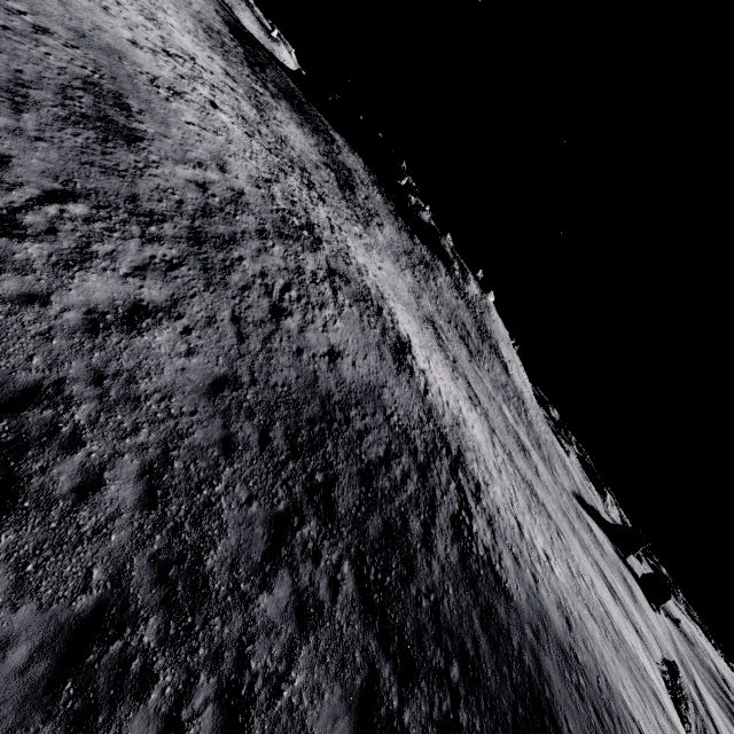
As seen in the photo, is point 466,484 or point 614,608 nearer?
point 466,484

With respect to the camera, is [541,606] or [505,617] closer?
[505,617]

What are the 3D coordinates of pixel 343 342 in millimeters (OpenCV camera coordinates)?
(-1107, -1161, 17281)

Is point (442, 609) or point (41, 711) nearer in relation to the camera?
point (41, 711)

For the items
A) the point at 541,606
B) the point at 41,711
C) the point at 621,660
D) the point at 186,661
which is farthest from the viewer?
the point at 621,660

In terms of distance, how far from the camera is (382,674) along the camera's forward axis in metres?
8.59

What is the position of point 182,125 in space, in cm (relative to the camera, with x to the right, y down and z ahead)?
(-842, -1105, 1680)

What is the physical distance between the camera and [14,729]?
455 cm

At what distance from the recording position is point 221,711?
20.0 feet

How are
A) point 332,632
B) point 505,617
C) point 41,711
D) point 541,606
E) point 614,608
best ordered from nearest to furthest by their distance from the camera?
point 41,711, point 332,632, point 505,617, point 541,606, point 614,608

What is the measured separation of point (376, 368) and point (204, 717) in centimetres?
1418

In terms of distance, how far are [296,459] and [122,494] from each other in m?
4.55

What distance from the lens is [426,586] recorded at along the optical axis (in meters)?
11.5

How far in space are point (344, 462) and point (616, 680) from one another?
1879 cm

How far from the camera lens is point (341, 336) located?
17453 mm

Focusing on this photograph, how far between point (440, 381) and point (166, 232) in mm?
21697

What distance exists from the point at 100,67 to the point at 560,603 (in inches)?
1217

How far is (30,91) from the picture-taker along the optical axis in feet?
34.4

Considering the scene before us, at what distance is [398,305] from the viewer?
115ft

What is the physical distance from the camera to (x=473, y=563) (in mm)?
14227

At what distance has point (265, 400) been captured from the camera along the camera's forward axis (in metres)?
11.1

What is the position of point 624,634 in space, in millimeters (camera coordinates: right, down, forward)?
(19655, 20443, 28016)

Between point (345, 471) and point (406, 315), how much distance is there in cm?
2525
